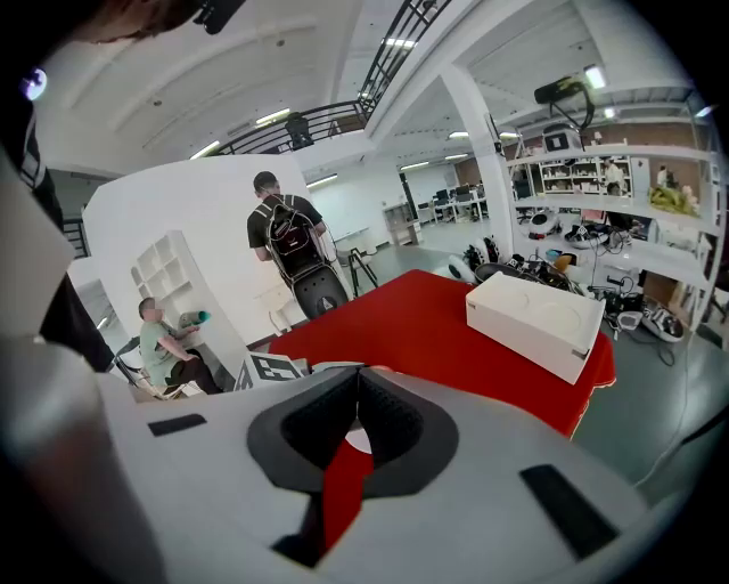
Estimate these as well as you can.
- Checking: how far is point [367, 127] from my camera right now? Give it in feet. Digits only.
= 9.2
- Give the depth of point [483, 325] relative to the camera. Give it in feet. Digits only.
= 1.0
- Camera distance of point [502, 178]? Give it in feet. Digits only.
= 4.3
- Tell me how far into the scene point [502, 345] sits, measured from the camera. Give it in feet. Digits only.
= 0.9
- which one is more distant point [342, 129] or point [382, 175]
= point [382, 175]
- how far apart point [342, 129] and point [502, 345]
Give it in feet. Digits only.
= 15.2
